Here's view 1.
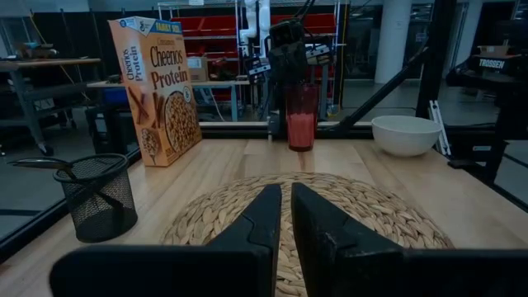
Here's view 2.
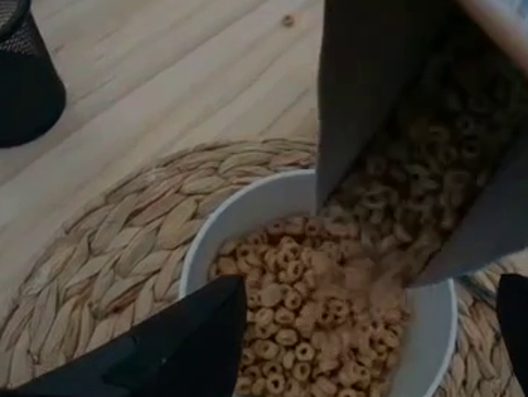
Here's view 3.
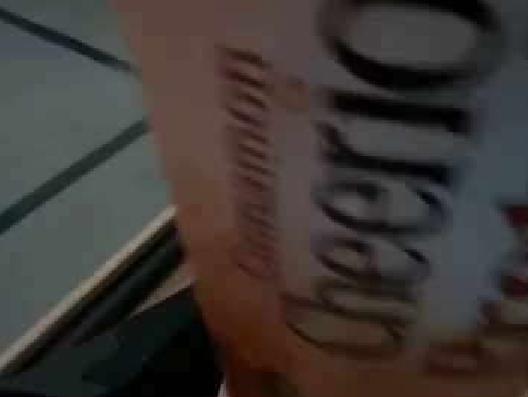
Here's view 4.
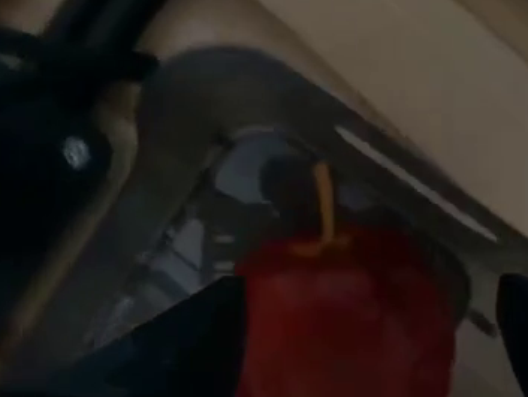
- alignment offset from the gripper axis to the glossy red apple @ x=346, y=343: 0.8 cm to the left / 2.3 cm down
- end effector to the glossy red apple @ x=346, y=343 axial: 1.6 cm
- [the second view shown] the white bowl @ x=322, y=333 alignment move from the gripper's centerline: 1.9 cm to the left / 9.9 cm down
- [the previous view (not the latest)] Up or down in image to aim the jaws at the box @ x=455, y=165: Up
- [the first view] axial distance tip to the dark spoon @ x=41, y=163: 18.3 cm
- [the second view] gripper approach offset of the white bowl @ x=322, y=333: 13.5 cm
